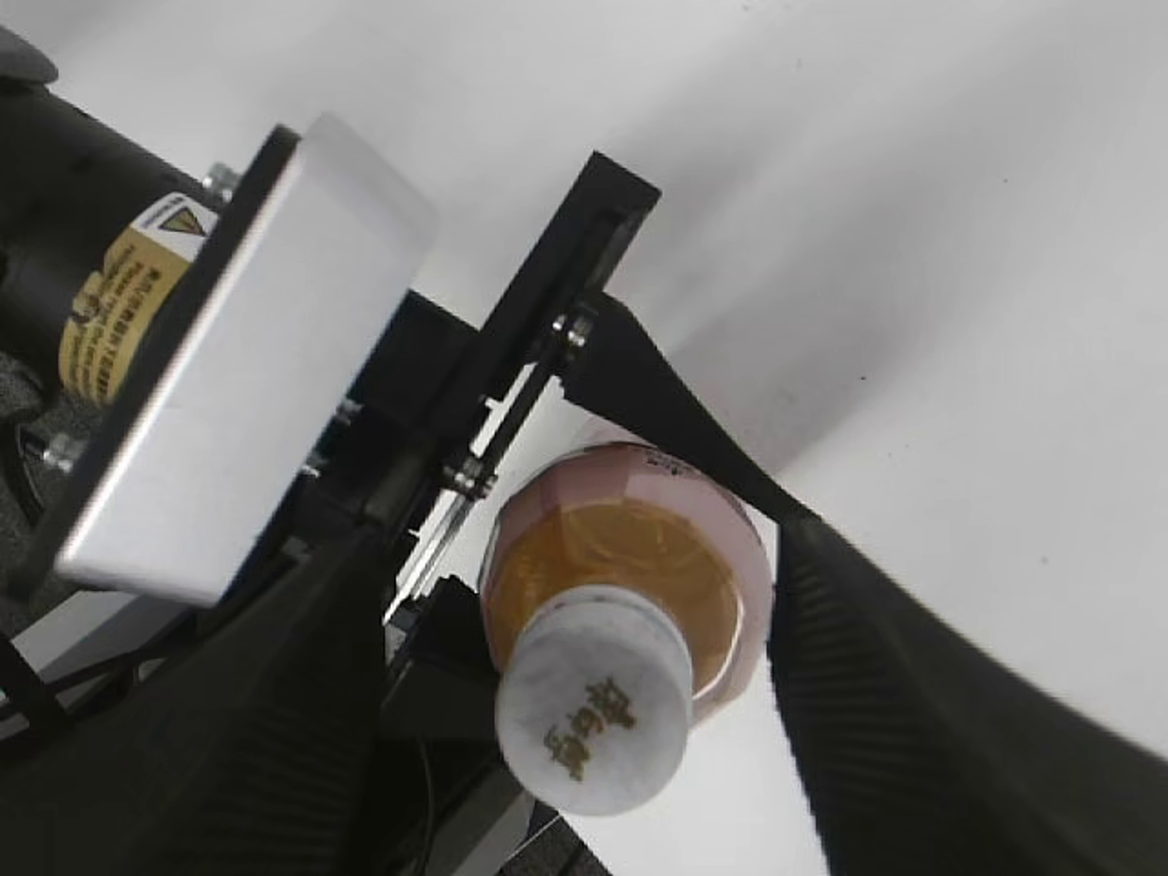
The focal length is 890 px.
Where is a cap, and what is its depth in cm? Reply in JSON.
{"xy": [594, 710], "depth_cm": 13.3}
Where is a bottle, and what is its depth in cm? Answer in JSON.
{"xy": [594, 657], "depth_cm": 13.3}
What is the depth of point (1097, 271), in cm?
32.0
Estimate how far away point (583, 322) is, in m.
0.194
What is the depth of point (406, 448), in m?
0.172
